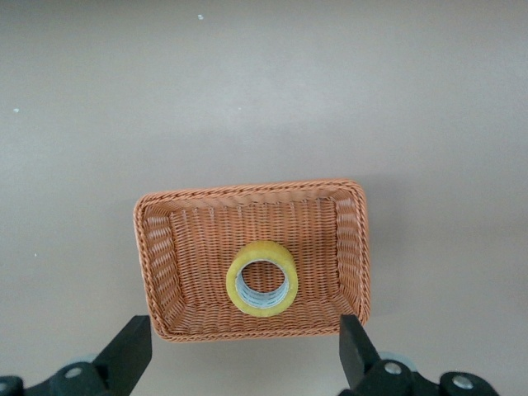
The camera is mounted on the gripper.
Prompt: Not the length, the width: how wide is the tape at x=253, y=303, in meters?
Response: Approximately 0.109m.

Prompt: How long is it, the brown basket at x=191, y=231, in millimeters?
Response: About 343mm.

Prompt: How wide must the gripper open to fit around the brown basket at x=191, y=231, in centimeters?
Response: Roughly 24.0cm.

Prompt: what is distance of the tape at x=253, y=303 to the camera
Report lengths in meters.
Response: 0.505m.

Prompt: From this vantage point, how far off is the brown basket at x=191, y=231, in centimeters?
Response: Its depth is about 53.4cm.

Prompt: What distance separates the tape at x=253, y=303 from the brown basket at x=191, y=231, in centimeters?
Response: That's roughly 15.5cm.

